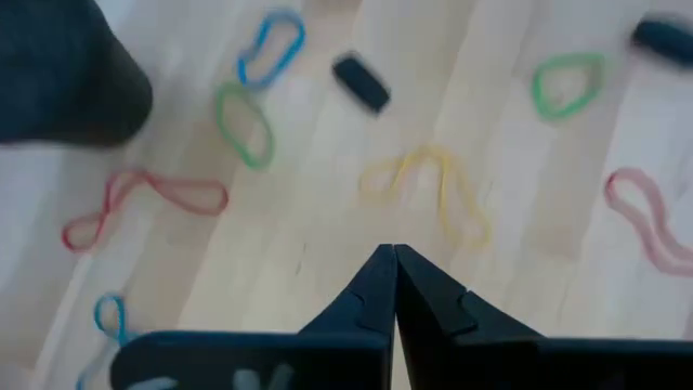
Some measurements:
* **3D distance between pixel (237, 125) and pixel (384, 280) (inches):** 9.7
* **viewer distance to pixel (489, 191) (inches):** 11.1
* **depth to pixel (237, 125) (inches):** 11.4
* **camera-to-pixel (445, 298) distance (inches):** 2.7
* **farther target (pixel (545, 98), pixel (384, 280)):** pixel (545, 98)
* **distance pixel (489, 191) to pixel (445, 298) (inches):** 9.2
